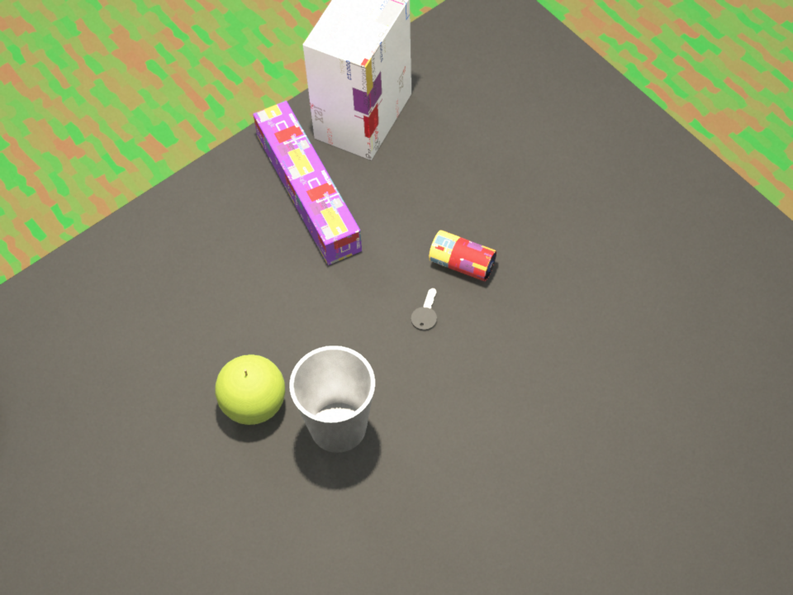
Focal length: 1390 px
range to the box near (358,72): 1.37 meters
lens-to-point at (259,211) distance: 1.46 meters
depth to the cup near (334,396): 1.33 meters
